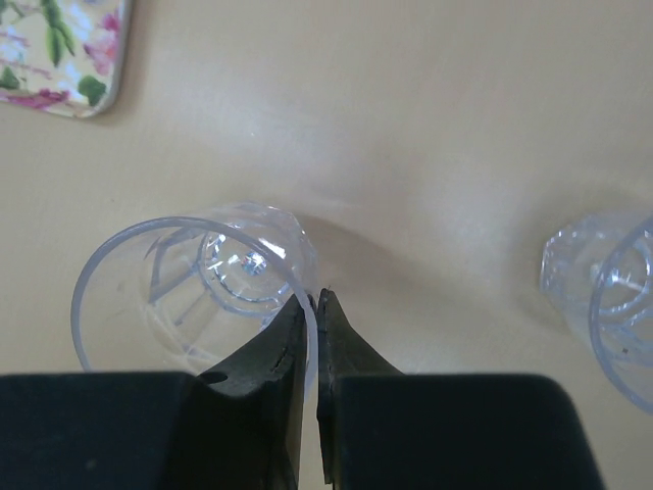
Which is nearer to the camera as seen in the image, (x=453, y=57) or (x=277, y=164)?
(x=453, y=57)

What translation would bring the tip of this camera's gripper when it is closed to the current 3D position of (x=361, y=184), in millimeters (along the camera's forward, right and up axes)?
(93, 25, 57)

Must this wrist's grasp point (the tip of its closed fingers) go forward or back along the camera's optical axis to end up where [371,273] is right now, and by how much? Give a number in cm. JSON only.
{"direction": "forward", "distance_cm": 9.8}

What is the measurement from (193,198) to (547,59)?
0.223m

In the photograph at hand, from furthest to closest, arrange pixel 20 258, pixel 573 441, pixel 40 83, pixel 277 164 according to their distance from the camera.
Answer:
pixel 20 258 → pixel 40 83 → pixel 277 164 → pixel 573 441

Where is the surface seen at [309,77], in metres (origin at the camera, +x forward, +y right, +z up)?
(0.240, -0.011, 0.102)

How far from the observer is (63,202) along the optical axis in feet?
0.927

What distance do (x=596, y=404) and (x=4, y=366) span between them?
0.415m

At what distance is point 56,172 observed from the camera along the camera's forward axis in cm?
28.1

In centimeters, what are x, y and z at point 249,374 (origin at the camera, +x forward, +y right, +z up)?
(7.5, -1.5, -2.4)

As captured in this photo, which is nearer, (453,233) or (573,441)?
(573,441)

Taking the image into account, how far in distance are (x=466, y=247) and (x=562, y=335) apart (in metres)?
0.075

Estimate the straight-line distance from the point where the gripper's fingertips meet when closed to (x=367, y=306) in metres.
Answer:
0.106

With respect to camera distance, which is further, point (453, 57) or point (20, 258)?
point (20, 258)

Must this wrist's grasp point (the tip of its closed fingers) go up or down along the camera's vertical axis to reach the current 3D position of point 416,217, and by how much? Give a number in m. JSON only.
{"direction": "up", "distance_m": 0.037}

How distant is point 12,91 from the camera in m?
0.276

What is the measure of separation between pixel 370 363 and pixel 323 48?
0.209 meters

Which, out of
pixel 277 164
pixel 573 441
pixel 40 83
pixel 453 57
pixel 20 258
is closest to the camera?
pixel 573 441

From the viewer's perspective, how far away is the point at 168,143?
262 millimetres

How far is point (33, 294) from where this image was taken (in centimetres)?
29.7

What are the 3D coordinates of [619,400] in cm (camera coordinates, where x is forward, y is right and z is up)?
(22.9, 16.8, -8.8)

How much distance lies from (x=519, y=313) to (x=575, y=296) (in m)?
0.031

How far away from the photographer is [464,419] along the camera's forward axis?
3.1 centimetres

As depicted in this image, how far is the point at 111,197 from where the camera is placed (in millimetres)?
275

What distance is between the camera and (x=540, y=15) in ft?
0.699

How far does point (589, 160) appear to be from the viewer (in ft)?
0.712

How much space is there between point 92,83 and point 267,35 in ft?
0.405
